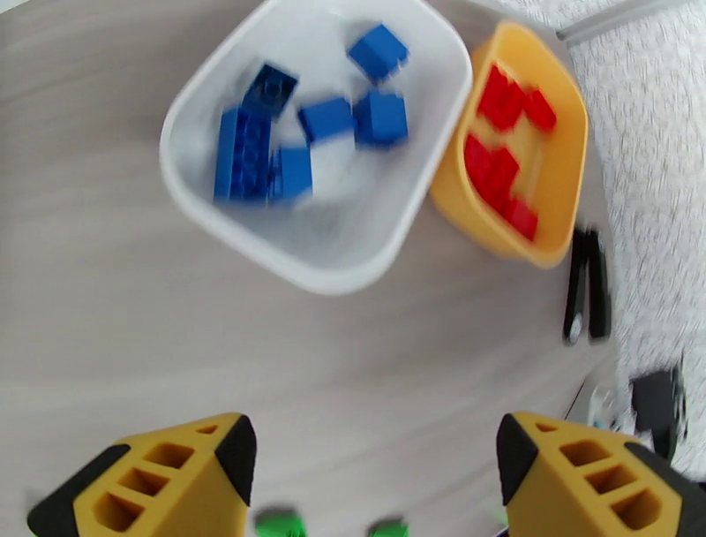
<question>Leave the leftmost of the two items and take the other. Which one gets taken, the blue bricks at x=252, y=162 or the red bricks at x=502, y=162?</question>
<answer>The red bricks</answer>
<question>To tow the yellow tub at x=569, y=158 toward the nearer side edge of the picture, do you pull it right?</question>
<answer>Yes</answer>
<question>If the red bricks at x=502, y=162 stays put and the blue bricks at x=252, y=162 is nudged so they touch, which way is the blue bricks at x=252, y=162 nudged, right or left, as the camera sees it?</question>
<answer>Right</answer>
